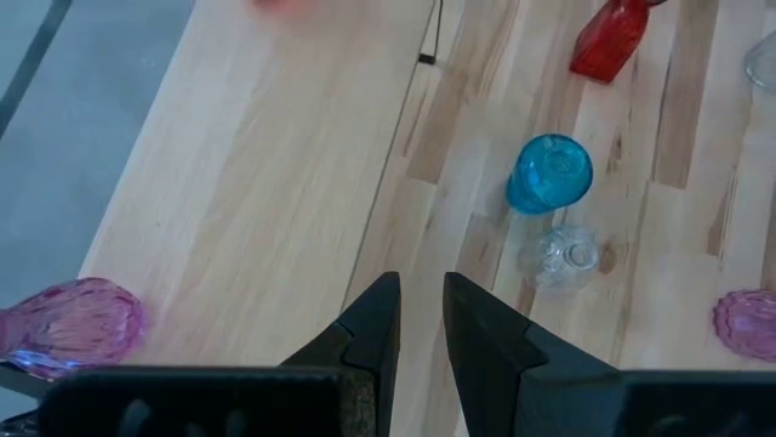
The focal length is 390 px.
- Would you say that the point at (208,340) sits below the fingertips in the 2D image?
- Yes
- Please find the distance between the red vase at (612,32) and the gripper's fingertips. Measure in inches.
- 16.9 inches
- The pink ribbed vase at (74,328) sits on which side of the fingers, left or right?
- Left
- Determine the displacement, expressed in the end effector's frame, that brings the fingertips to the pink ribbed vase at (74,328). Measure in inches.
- Left by 7.7 inches; down by 3.2 inches; forward by 3.7 inches
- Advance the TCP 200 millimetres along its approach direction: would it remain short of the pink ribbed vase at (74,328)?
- No
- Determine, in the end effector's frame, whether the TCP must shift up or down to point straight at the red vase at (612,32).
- Up
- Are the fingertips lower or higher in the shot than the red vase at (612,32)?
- Lower
